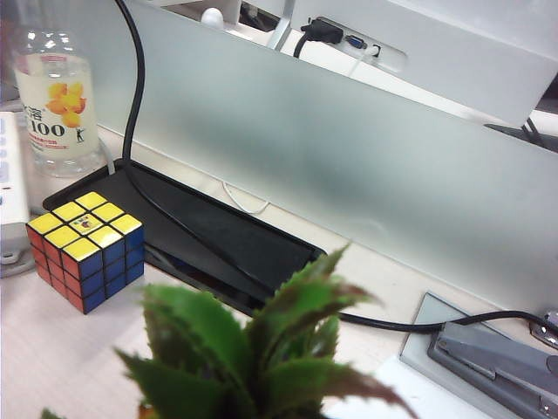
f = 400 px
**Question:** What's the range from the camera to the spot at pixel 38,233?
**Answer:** 0.282 m

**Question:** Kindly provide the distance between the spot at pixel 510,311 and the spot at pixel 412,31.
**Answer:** 0.306 m

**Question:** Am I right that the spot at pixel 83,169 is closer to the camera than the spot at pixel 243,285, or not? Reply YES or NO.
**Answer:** NO

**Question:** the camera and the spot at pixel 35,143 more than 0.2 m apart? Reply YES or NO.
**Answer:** YES

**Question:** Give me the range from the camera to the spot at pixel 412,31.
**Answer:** 0.438 m

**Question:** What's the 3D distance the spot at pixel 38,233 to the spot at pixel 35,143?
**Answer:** 0.156 m

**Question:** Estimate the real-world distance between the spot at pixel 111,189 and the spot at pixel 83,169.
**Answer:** 0.040 m

